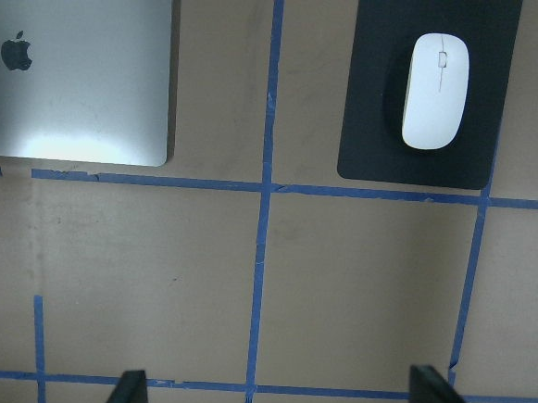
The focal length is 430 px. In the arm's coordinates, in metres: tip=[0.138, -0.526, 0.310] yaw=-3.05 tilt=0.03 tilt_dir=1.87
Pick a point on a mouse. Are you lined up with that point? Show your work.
Mouse: pixel (440, 64)
Where the gripper would land: (253, 235)
Offset right in the picture ≈ 0.184 m
Offset up in the picture ≈ 0.170 m
Picture right, in the arm's axes = (cos(yaw), sin(yaw)) = (cos(-3.05), sin(-3.05)) = (-0.996, -0.091)
Picture up, in the arm's axes = (-sin(yaw), cos(yaw)) = (0.091, -0.996)
Move = offset right × picture right + offset up × picture up = 0.184 × (-0.996, -0.091) + 0.170 × (0.091, -0.996) = (-0.168, -0.186) m
New position = tip + move = (0.138, -0.526) + (-0.168, -0.186) = (-0.030, -0.712) m
Length of the move = √((-0.168)² + (-0.186)²) = 0.251 m
Lined up (within 0.02 m)? 0.251 ≥ 0.02, so no
